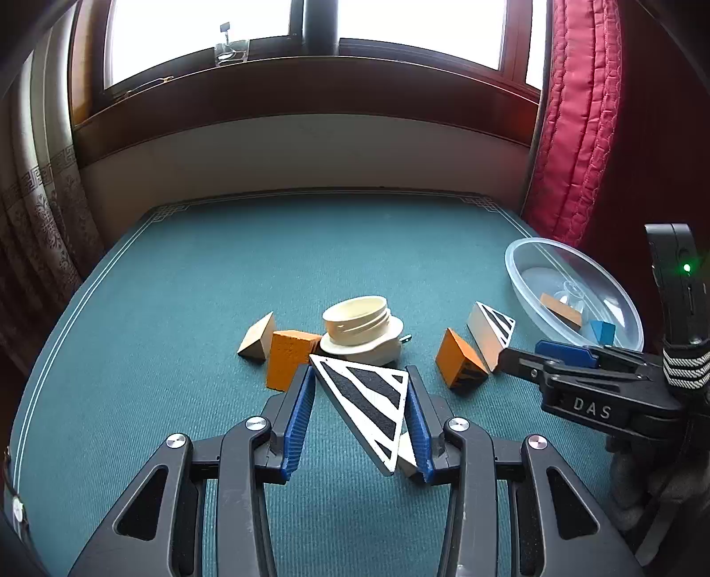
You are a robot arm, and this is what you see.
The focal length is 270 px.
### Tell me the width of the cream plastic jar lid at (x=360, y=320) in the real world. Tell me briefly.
1.9 in wide.

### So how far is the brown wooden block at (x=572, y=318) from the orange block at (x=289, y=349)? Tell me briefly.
About 11.8 in, straight-line.

